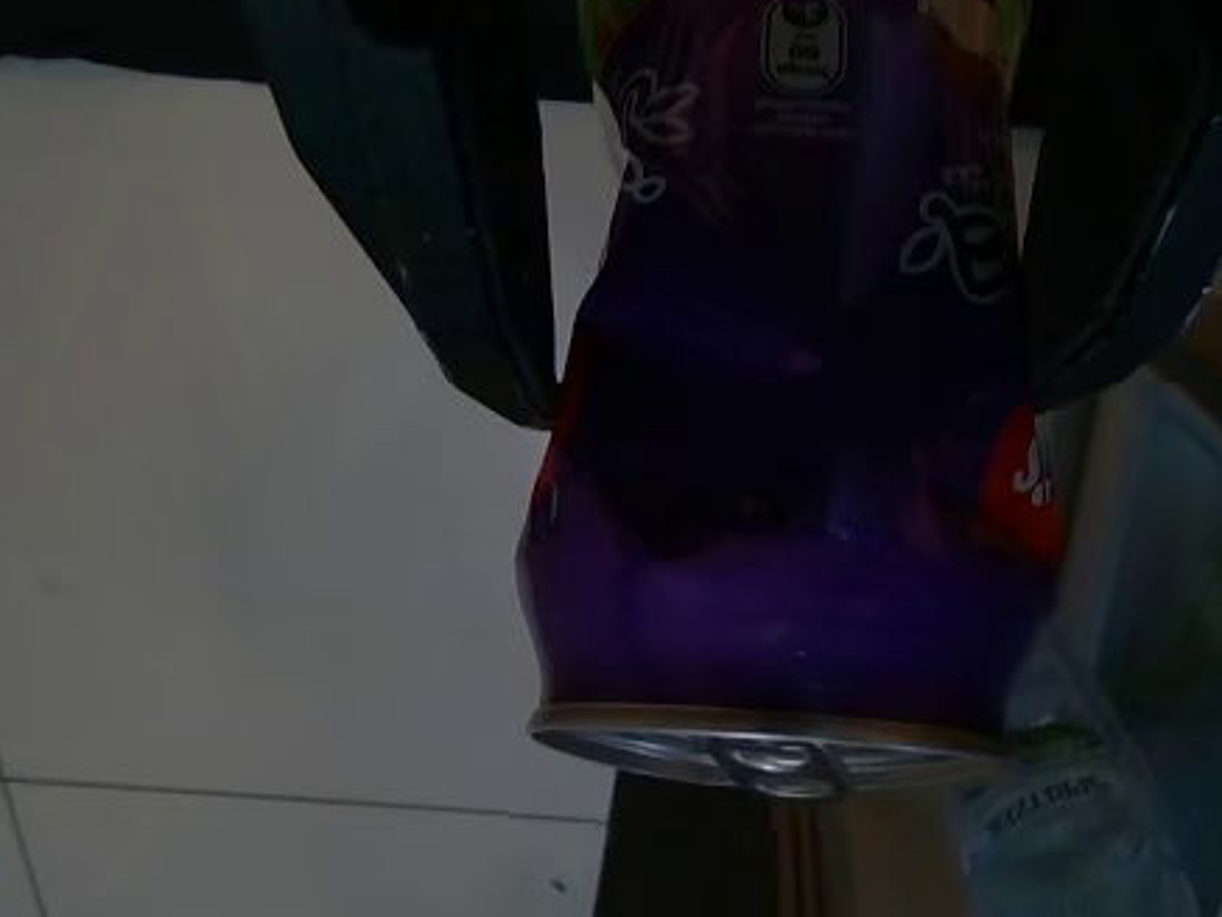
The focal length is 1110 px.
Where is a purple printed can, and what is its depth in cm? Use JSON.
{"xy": [789, 546], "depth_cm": 8.1}
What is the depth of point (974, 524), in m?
0.09
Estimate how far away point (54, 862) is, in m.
0.82
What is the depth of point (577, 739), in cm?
9.2
